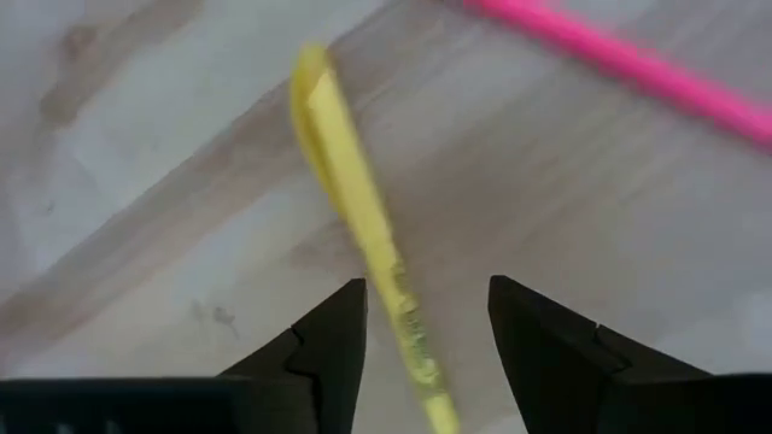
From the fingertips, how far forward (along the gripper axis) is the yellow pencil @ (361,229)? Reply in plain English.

Depth-wise, along the approach, the yellow pencil @ (361,229) lies in front of the fingers by 1.4 cm.

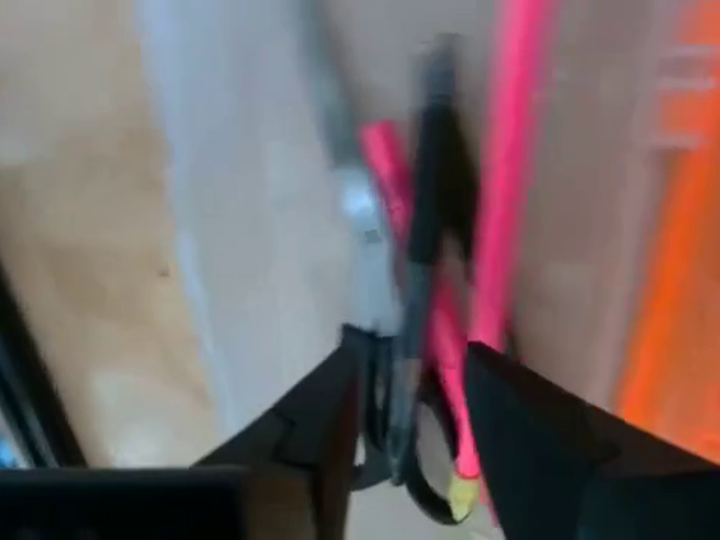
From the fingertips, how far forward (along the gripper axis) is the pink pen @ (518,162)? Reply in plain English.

Depth-wise, along the approach, the pink pen @ (518,162) lies in front of the fingers by 1.8 cm.

